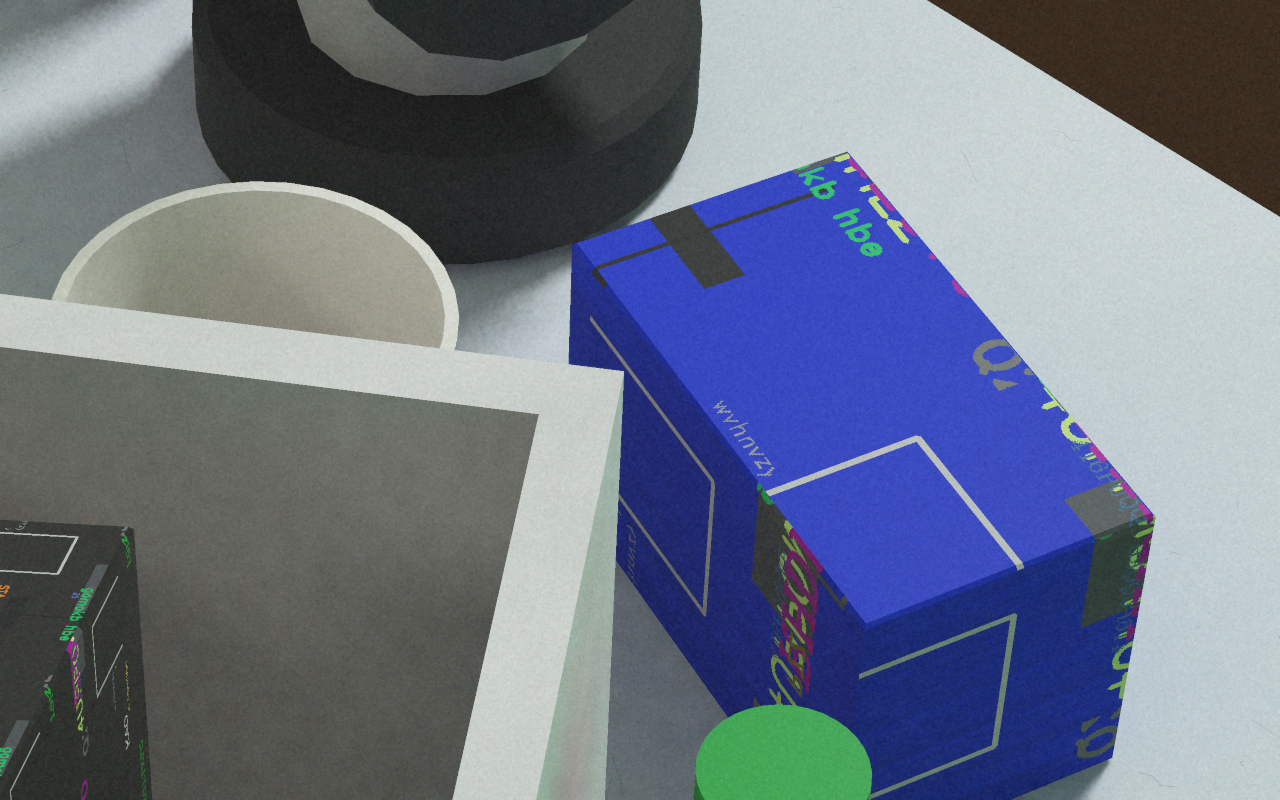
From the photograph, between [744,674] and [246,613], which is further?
[744,674]

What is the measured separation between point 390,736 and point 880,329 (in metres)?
0.152

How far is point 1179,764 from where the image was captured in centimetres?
90.8

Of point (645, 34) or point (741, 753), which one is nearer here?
point (741, 753)

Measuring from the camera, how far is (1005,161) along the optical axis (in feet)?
3.437

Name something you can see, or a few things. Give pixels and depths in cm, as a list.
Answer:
- box [860,488]: 85.4 cm

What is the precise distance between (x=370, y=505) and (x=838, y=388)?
147 millimetres

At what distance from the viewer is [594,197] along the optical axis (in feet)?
3.310

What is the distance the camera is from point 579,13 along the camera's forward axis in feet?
3.213

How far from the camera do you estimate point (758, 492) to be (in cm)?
85.4

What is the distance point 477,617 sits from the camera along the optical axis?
2.559ft

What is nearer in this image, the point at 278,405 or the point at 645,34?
the point at 278,405

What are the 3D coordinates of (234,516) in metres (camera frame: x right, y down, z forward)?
(-0.076, 0.022, 0.769)

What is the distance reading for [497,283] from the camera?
3.311ft

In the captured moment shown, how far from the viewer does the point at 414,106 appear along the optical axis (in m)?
1.002

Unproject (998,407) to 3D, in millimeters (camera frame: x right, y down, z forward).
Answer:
(76, 2, 873)

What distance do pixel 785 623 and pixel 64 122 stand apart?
280 millimetres
